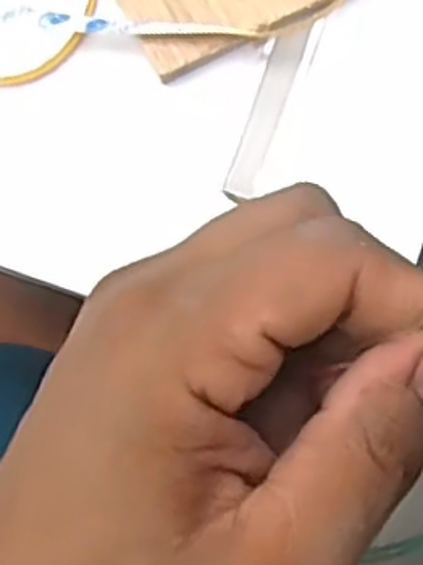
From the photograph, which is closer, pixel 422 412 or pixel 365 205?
pixel 422 412

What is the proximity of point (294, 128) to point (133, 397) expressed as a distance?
0.653 ft

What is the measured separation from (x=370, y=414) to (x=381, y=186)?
0.580ft

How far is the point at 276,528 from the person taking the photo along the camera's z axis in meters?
0.188

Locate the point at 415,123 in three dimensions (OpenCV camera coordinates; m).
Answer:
(0.079, -0.062, 0.356)

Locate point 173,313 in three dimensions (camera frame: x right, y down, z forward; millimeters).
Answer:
(-7, 6, 184)

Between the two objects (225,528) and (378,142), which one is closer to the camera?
(225,528)

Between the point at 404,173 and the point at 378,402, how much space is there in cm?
17.9

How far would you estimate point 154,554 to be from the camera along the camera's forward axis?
18.4cm

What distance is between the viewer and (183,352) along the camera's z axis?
0.182 metres

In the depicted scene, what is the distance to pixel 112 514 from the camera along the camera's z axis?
0.601 ft

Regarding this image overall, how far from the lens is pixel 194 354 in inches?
7.19

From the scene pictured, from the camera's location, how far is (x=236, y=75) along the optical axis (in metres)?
0.362

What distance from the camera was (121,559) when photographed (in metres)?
0.185

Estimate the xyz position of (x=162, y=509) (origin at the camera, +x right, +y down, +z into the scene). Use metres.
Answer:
(-0.009, 0.042, 0.183)

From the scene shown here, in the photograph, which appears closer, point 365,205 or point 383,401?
point 383,401

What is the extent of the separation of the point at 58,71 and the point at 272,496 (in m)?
0.227

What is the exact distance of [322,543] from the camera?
187 mm

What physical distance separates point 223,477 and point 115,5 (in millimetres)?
235

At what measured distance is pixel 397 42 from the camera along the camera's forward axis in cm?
36.0
